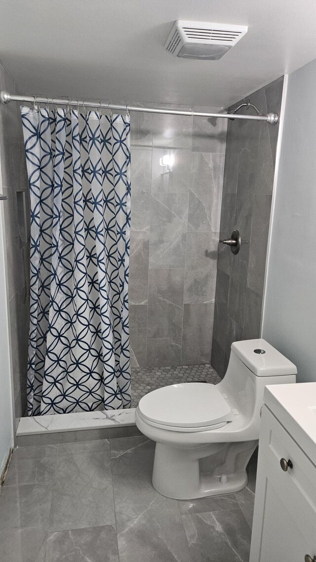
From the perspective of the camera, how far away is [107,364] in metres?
2.41

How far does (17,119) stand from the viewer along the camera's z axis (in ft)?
7.96

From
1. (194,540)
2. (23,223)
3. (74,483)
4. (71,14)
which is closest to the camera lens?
(71,14)

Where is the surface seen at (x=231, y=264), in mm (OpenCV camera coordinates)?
(532, -117, 2881)

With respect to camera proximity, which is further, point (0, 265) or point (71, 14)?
point (0, 265)

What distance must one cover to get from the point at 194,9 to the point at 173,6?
0.08 meters

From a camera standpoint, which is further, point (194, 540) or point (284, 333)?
point (284, 333)

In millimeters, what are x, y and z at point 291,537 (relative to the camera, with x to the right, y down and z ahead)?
(389, 747, 1168)

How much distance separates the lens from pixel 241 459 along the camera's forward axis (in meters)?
2.04

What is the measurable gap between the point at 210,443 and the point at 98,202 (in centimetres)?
137

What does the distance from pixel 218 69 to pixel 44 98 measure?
2.90 feet

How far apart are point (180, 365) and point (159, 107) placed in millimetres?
2012

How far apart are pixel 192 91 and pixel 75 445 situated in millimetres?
2246

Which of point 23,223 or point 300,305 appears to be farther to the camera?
point 23,223

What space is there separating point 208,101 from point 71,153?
1098 mm

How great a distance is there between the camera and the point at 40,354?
8.21ft

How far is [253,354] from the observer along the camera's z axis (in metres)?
2.01

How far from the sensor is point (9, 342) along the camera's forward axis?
2145mm

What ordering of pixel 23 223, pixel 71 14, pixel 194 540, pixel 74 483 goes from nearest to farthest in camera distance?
pixel 71 14 < pixel 194 540 < pixel 74 483 < pixel 23 223

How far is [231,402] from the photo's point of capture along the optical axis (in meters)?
2.06

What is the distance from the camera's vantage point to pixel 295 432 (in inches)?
45.2

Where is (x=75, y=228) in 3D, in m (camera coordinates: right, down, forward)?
(-0.46, -0.29, 2.22)

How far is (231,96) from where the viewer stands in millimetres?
2596
